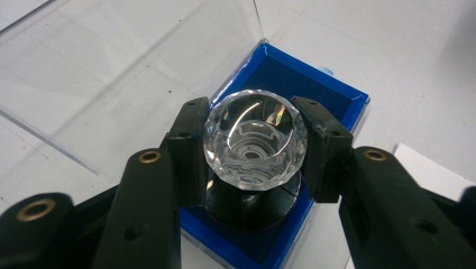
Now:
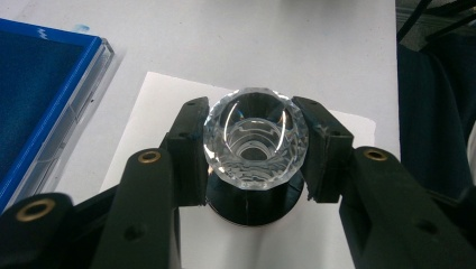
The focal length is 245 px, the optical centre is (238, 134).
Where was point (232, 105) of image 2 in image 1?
moved
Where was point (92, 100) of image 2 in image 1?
hidden
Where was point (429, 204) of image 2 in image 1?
on the gripper
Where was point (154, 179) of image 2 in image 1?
on the gripper
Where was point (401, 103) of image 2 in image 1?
out of view
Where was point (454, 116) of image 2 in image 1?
out of view
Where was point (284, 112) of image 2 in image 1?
moved
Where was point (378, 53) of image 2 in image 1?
out of view
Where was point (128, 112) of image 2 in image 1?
hidden
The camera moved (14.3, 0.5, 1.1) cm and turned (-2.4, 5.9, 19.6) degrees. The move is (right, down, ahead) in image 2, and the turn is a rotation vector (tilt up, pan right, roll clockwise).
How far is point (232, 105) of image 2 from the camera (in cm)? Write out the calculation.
Same point in image 1: it moved, so can't triangulate
Estimated depth ≈ 9.7 cm
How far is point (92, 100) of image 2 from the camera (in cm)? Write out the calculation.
Same point in image 1: hidden, so can't triangulate
Estimated depth ≈ 15.5 cm
